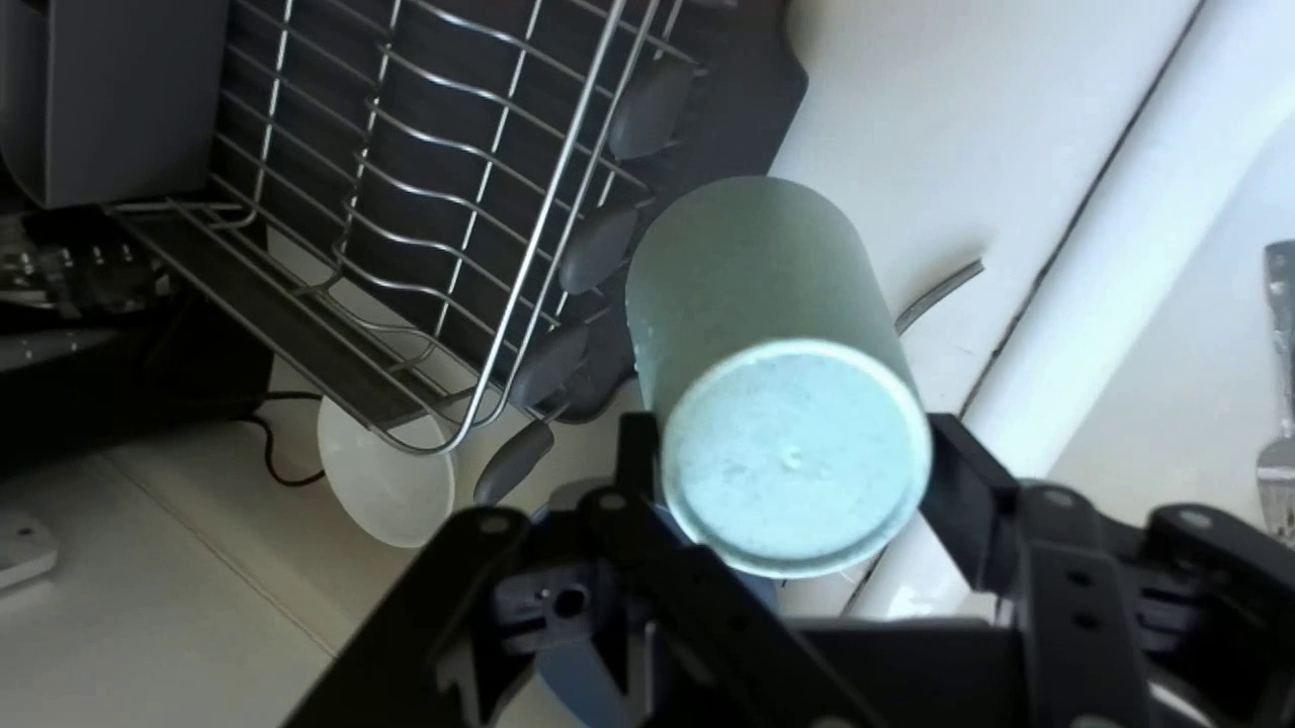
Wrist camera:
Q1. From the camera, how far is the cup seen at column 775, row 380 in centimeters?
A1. 14.9 cm.

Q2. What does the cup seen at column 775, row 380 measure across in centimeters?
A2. 5.5 cm.

